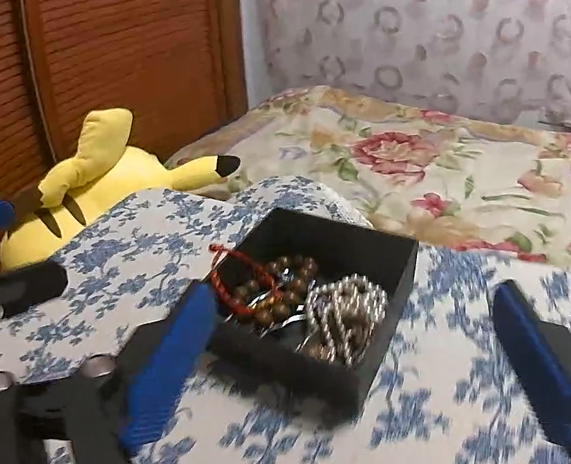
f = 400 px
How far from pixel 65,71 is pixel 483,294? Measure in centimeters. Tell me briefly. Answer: 97.2 centimeters
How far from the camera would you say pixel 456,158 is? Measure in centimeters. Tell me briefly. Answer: Roughly 107.0 centimeters.
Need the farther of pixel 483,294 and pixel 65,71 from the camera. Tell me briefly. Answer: Probably pixel 65,71.
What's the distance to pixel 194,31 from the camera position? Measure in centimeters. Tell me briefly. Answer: Estimated at 117.6 centimeters.
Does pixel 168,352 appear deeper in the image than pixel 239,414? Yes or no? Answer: No
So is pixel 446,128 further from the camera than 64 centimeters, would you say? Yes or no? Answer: Yes
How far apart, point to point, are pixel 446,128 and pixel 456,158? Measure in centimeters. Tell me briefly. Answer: 20.5 centimeters
